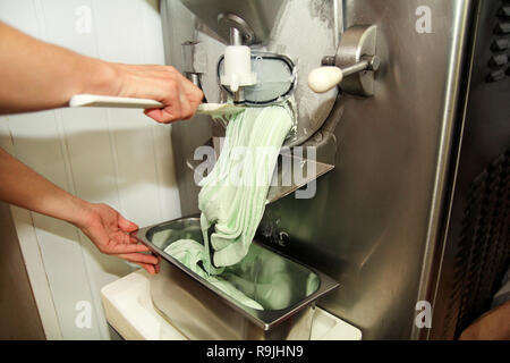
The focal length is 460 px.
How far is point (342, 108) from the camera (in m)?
0.835
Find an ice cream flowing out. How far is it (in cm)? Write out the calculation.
Location: (236, 196)
Edge pixels: (206, 278), (270, 106)
Span in pixels = sqrt((270 - 206)^2 + (278 - 106)^2) = 184 px
Physical span ≈ 35.6 cm
Depth = focal length * physical span / span in pixels = 460 * 35.6 / 184 = 89.0 cm
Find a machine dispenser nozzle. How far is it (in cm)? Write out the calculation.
Location: (237, 58)
Edge pixels: (232, 14), (239, 101)
Span in pixels = sqrt((239 - 232)^2 + (101 - 14)^2) = 87 px
Physical span ≈ 16.2 cm
Depth = focal length * physical span / span in pixels = 460 * 16.2 / 87 = 85.7 cm
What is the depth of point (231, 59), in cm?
84.2
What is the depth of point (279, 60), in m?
0.881
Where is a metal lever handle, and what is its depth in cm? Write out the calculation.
Location: (338, 74)
Edge pixels: (308, 84), (379, 60)
Span in pixels = sqrt((379 - 308)^2 + (84 - 60)^2) = 75 px
Physical span ≈ 10.9 cm
Depth = focal length * physical span / span in pixels = 460 * 10.9 / 75 = 66.9 cm
